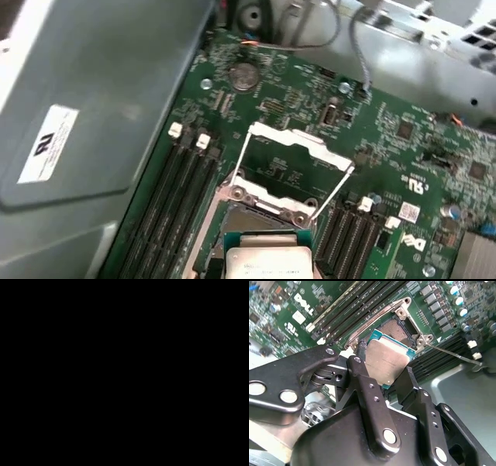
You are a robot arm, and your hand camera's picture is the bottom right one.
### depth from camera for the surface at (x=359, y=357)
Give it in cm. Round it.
12 cm

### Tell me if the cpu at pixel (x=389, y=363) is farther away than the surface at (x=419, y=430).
yes

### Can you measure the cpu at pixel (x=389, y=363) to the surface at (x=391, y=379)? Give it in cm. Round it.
2 cm

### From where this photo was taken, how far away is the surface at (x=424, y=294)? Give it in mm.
164 mm

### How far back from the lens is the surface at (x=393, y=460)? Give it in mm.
61 mm

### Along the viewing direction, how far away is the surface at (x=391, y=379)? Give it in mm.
161 mm

